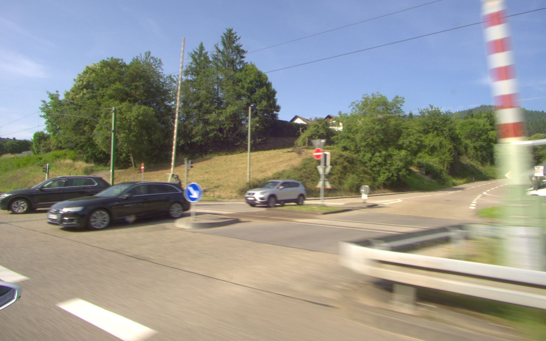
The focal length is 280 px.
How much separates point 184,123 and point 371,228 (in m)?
41.9

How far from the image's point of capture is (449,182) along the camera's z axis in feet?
188

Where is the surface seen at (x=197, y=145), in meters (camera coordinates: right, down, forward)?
(-12.70, -4.09, 47.85)

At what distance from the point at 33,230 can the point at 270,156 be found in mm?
31183

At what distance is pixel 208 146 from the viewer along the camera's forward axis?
47.0 m

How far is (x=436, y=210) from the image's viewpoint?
58.4ft

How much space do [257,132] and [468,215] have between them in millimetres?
34038

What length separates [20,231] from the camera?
26.7ft

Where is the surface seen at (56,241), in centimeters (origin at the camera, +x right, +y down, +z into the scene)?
(-535, 168, 699)

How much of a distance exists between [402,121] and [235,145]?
26.3 metres

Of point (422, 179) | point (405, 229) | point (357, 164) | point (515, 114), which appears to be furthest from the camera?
point (422, 179)

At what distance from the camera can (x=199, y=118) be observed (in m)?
46.1

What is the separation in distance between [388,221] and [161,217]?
8.99 metres

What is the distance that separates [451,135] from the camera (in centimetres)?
6812

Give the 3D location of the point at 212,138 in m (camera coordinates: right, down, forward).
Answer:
(-9.73, -4.85, 45.72)

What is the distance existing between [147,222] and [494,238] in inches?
384

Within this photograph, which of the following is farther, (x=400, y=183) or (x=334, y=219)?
(x=400, y=183)

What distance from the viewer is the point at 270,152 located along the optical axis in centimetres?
4152

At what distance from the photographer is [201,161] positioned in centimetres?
3979

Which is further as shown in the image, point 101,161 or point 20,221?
point 101,161

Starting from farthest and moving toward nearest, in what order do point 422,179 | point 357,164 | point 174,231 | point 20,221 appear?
1. point 422,179
2. point 357,164
3. point 20,221
4. point 174,231

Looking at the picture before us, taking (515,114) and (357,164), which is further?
(357,164)

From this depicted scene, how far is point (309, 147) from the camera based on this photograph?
1804 inches
